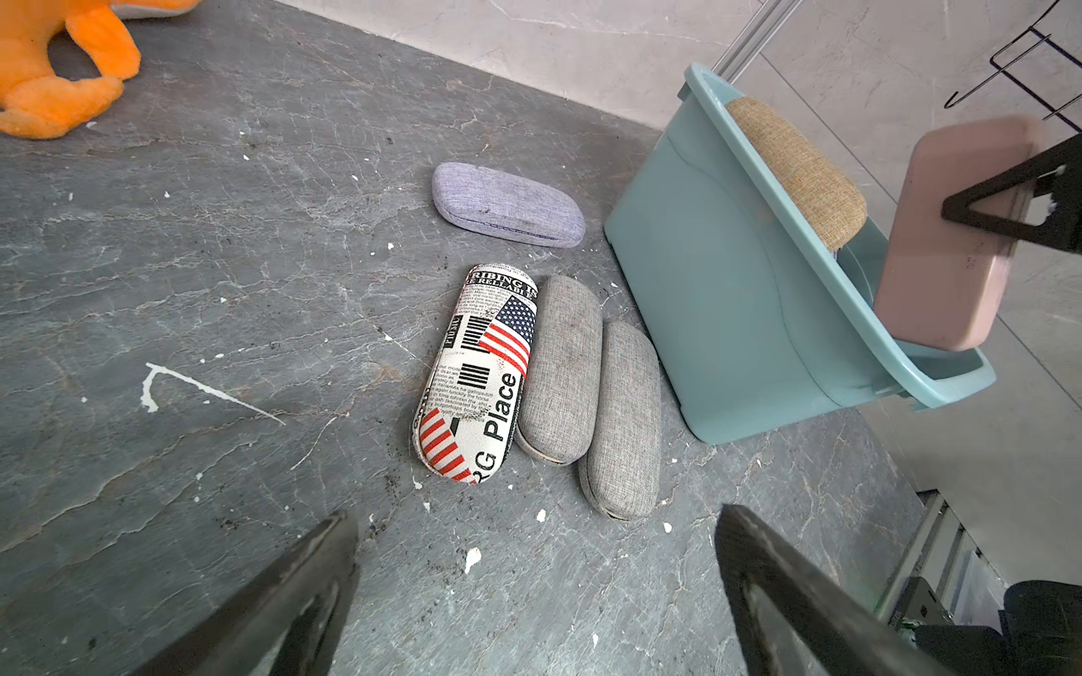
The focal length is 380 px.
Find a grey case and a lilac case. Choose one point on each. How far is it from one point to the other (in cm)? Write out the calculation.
Grey case: pixel (559, 368), depth ~ 27.6 cm
Lilac case: pixel (506, 204), depth ~ 34.1 cm
Difference in the image plane ~ 13.8 cm
Depth difference = 34.1 - 27.6 = 6.5 cm
Straight-line distance = sqrt(difference in the image plane**2 + depth difference**2) = sqrt(13.8**2 + 6.5**2) = 15.3 cm
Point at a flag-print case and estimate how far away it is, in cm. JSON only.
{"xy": [480, 374], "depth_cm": 24.5}
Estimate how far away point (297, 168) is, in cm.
29.7
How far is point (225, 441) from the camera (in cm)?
19.3
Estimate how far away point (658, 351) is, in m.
0.39
